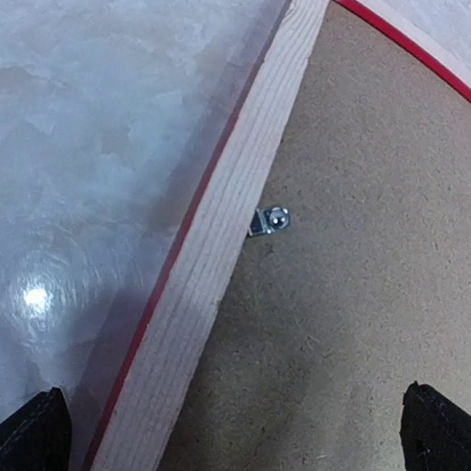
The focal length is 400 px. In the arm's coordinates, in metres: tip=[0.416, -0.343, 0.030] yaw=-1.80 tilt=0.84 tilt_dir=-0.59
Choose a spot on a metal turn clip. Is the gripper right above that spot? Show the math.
Metal turn clip: pixel (270, 220)
Where the gripper would land: (214, 408)
Error right in the picture ≈ 0.018 m
Error up in the picture ≈ 0.056 m
Picture right, in the arm's axes = (cos(yaw), sin(yaw)) = (cos(-1.80), sin(-1.80)) = (-0.227, -0.974)
Picture up, in the arm's axes = (-sin(yaw), cos(yaw)) = (0.974, -0.227)
Move = error right × picture right + error up × picture up = 0.018 × (-0.227, -0.974) + 0.056 × (0.974, -0.227) = (0.050, -0.030) m
Goal = tip + move = (0.416, -0.343) + (0.050, -0.030) = (0.466, -0.373) m
Length of the move = √(0.050² + (-0.030)²) = 0.058 m
Lined up (within 0.02 m)? 0.058 ≥ 0.02, so no
